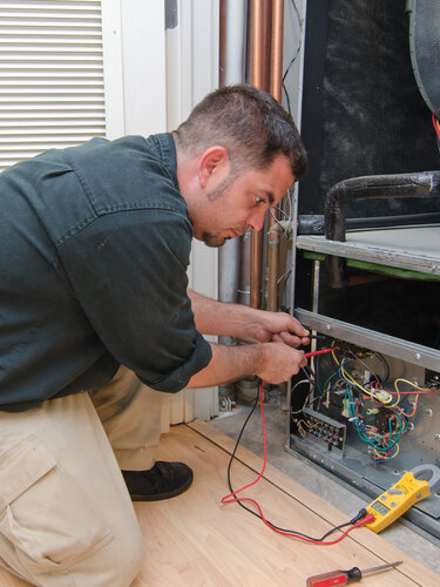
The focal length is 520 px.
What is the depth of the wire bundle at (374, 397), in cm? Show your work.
Edges: (304, 372), (413, 428)
Real size ≈ 31.0 cm
Size in the image = √((413 − 304)² + (428 − 372)²) = 123 px
Distance from the camera = focal length × real size ÷ size in the image = 520 × 31.0 ÷ 123 = 131.1 cm
